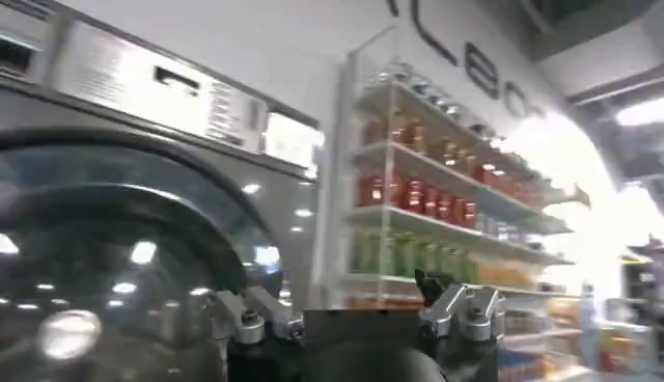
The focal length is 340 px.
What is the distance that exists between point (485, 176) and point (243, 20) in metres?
1.937

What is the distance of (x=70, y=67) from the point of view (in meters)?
0.446

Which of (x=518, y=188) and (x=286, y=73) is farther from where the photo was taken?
(x=518, y=188)

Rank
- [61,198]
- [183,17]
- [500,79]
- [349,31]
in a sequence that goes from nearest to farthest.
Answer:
[61,198], [183,17], [349,31], [500,79]

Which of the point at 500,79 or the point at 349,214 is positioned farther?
the point at 500,79

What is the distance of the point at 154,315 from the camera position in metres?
0.515

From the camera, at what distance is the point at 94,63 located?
0.463 meters

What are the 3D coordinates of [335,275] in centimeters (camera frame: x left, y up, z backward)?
(0.2, -42.8, -190.2)

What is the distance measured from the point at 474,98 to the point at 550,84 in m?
2.331

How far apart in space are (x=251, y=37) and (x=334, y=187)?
2.934 ft

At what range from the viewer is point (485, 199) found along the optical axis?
259.6 cm

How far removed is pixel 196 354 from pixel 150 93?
40.4 centimetres

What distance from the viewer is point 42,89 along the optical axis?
1.403 feet

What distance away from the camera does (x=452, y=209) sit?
7.489 feet

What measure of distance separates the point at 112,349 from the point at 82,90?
1.157 ft

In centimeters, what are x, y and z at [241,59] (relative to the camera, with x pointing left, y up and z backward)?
(46.5, 67.6, -167.9)

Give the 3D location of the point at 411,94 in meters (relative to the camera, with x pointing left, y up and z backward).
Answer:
(-0.408, 0.556, -1.859)

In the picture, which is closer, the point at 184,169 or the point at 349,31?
the point at 184,169

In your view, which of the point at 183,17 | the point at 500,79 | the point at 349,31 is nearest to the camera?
the point at 183,17

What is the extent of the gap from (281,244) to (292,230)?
3.4cm

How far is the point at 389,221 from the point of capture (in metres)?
1.877

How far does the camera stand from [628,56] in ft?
13.618

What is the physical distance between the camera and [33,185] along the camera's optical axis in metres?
0.422
